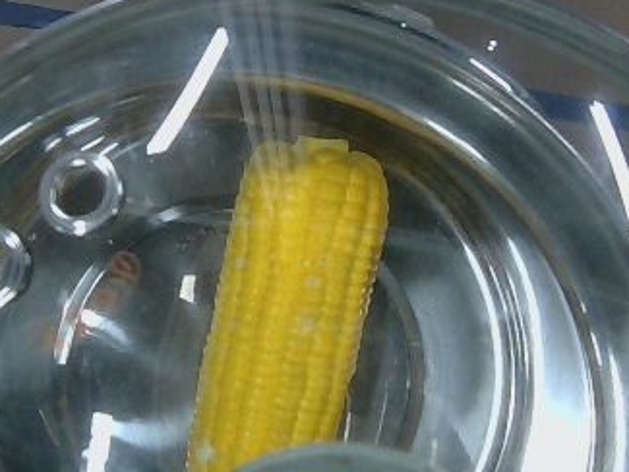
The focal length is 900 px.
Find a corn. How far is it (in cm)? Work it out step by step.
Location: (308, 231)
Endpoints: (216, 310), (358, 340)
Apparent span = sqrt((358 - 216)^2 + (340 - 310)^2) = 145 px
Real span: about 4.6 cm
Depth = focal length * real span / apparent span = 900 * 4.6 / 145 = 28.6 cm
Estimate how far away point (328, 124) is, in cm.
26.2
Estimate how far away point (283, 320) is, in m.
0.274
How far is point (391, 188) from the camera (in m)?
0.277
